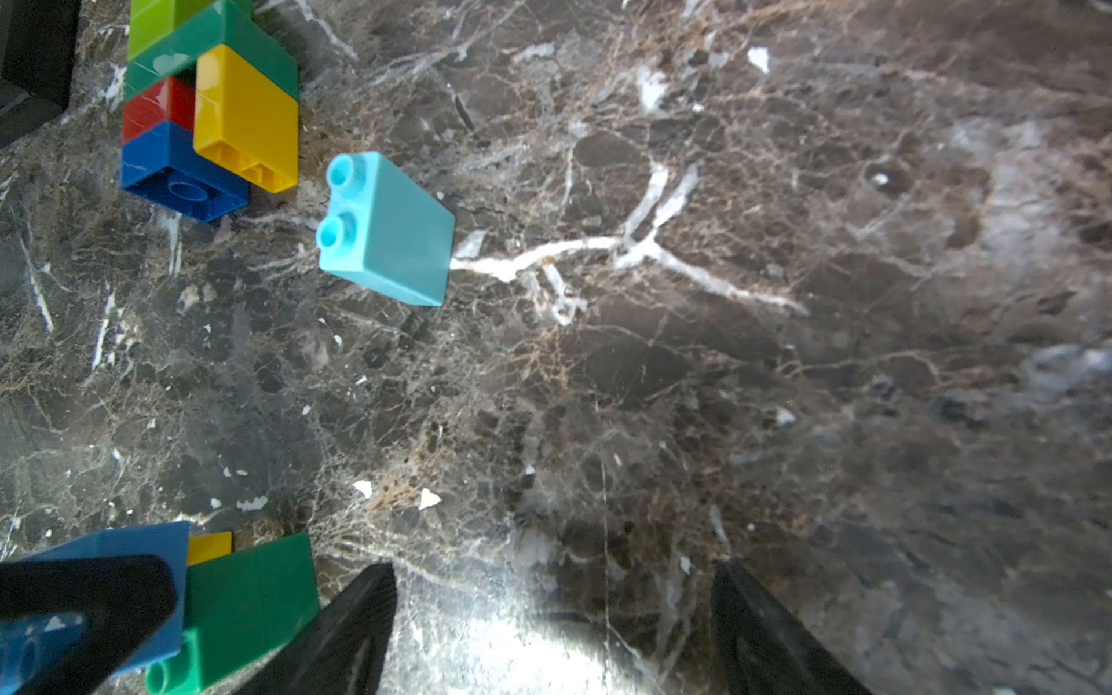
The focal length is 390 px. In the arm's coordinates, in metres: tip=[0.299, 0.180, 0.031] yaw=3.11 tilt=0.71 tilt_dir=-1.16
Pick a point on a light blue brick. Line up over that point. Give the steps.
Light blue brick: pixel (384, 233)
Spot straight below the gripper: (578, 553)
Gap right in the image ≈ -0.047 m
Gap up in the image ≈ 0.085 m
Image right, in the arm's axes = (cos(yaw), sin(yaw)) = (cos(3.11), sin(3.11)) = (-1.000, 0.032)
Image up, in the arm's axes = (-sin(yaw), cos(yaw)) = (-0.032, -1.000)
Move = gap right · image right + gap up · image up = -0.047 · (-1.000, 0.032) + 0.085 · (-0.032, -1.000) = (0.044, -0.087) m
Goal = tip + move = (0.299, 0.180) + (0.044, -0.087) = (0.343, 0.093) m
Length of the move = √(0.044² + (-0.087)²) = 0.097 m
Lined up to begin with (within 0.02 m)? 0.097 ≥ 0.02, so no
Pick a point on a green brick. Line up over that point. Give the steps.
Green brick: pixel (252, 602)
Spot straight below the gripper: (578, 553)
Gap right in the image ≈ -0.102 m
Gap up in the image ≈ -0.018 m
Image right, in the arm's axes = (cos(yaw), sin(yaw)) = (cos(3.11), sin(3.11)) = (-1.000, 0.032)
Image up, in the arm's axes = (-sin(yaw), cos(yaw)) = (-0.032, -1.000)
Move = gap right · image right + gap up · image up = -0.102 · (-1.000, 0.032) + (-0.018) · (-0.032, -1.000) = (0.103, 0.015) m
Goal = tip + move = (0.299, 0.180) + (0.103, 0.015) = (0.402, 0.195) m
Length of the move = √(0.103² + 0.015²) = 0.104 m
Lined up to begin with (within 0.02 m)? 0.104 ≥ 0.02, so no
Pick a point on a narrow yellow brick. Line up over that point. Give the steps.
Narrow yellow brick: pixel (245, 124)
Spot straight below the gripper: (578, 553)
Gap right in the image ≈ -0.127 m
Gap up in the image ≈ 0.143 m
Image right, in the arm's axes = (cos(yaw), sin(yaw)) = (cos(3.11), sin(3.11)) = (-1.000, 0.032)
Image up, in the arm's axes = (-sin(yaw), cos(yaw)) = (-0.032, -1.000)
Move = gap right · image right + gap up · image up = -0.127 · (-1.000, 0.032) + 0.143 · (-0.032, -1.000) = (0.122, -0.147) m
Goal = tip + move = (0.299, 0.180) + (0.122, -0.147) = (0.421, 0.033) m
Length of the move = √(0.122² + (-0.147)²) = 0.191 m
Lined up to begin with (within 0.02 m)? 0.191 ≥ 0.02, so no
